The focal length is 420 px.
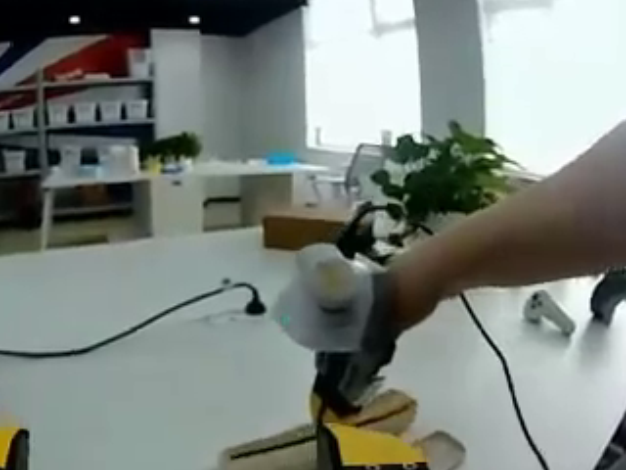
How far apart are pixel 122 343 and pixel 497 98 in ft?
9.827

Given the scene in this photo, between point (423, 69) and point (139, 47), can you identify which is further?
point (139, 47)

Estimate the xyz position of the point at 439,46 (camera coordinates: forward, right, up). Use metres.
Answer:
(3.061, 1.128, 1.496)

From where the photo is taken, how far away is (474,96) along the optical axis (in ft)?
9.508

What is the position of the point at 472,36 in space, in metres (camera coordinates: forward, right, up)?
(2.784, 1.333, 1.471)

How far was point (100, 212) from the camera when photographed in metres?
4.822

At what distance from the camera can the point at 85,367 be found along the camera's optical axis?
0.500 meters

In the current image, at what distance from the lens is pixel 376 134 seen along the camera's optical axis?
4003 mm

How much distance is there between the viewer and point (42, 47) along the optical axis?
181.10 inches

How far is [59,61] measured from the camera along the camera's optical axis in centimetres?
476.7

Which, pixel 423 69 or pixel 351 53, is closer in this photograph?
pixel 423 69

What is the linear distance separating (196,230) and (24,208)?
3.227 metres

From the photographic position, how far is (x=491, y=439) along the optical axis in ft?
1.398

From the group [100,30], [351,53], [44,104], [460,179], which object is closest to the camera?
[460,179]

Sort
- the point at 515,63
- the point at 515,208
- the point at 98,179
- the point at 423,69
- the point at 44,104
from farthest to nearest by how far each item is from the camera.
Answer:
the point at 44,104 > the point at 423,69 > the point at 98,179 > the point at 515,63 > the point at 515,208

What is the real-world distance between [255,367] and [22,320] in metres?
0.437

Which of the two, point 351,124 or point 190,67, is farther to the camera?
point 190,67

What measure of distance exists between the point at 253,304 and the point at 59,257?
621 mm

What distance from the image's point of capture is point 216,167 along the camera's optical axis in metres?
3.592

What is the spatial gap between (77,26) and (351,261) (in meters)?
6.412

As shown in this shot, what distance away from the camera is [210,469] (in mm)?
362

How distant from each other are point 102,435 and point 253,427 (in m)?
0.172

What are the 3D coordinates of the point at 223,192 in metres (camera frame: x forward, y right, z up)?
(5.526, -1.201, 0.574)
